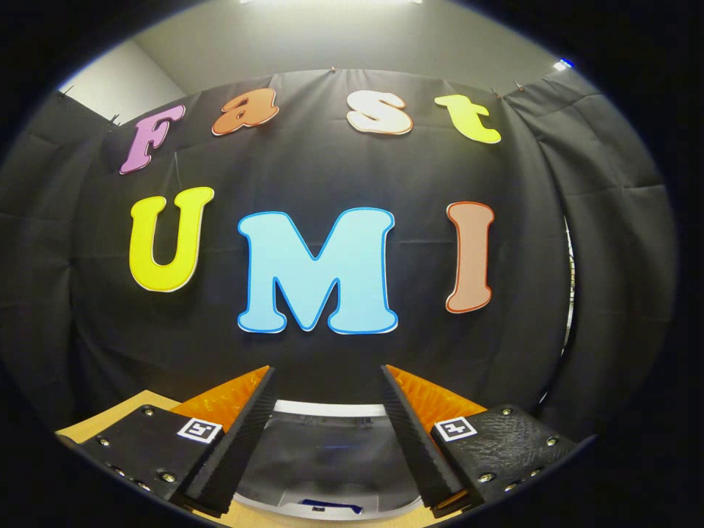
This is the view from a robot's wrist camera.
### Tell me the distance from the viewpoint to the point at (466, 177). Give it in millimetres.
519

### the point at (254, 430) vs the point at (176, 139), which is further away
point at (176, 139)

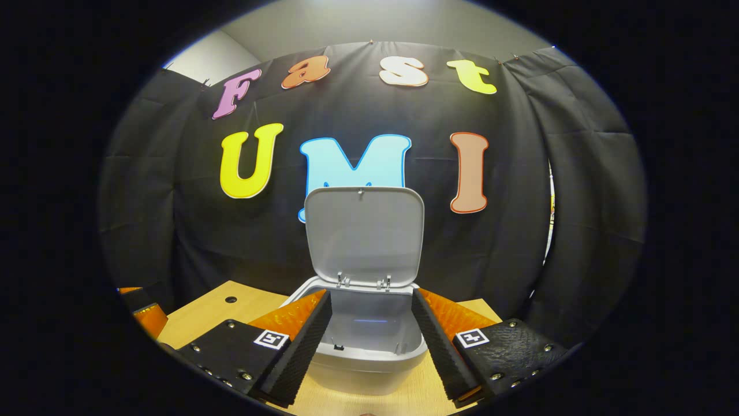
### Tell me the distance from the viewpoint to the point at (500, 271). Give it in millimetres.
565

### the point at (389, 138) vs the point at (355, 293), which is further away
point at (389, 138)

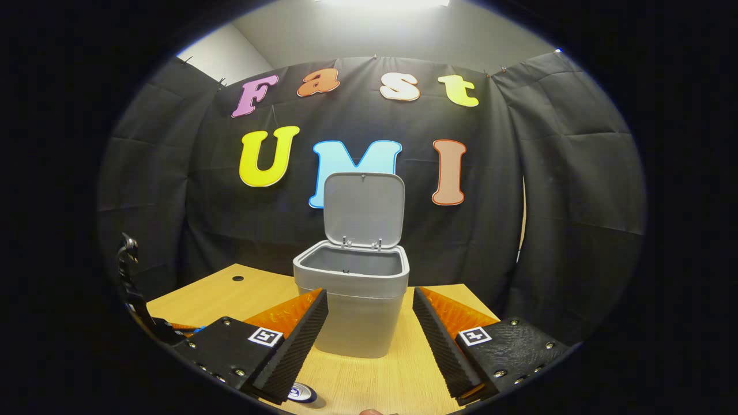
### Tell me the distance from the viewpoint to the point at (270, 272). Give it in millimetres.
739

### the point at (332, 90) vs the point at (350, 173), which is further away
point at (332, 90)

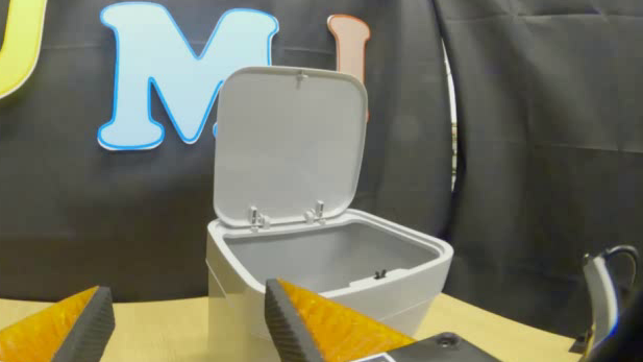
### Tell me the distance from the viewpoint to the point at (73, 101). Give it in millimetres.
455

